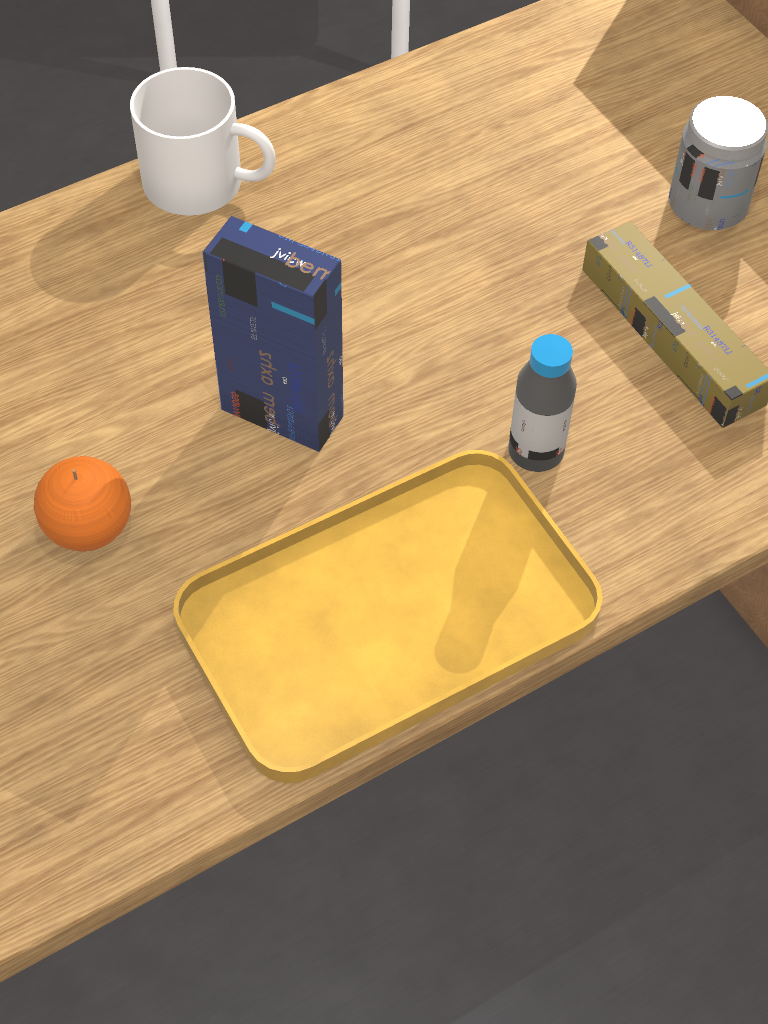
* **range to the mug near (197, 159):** 1311 mm
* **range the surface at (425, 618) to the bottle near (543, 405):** 178 mm
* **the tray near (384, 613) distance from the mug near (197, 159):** 435 mm
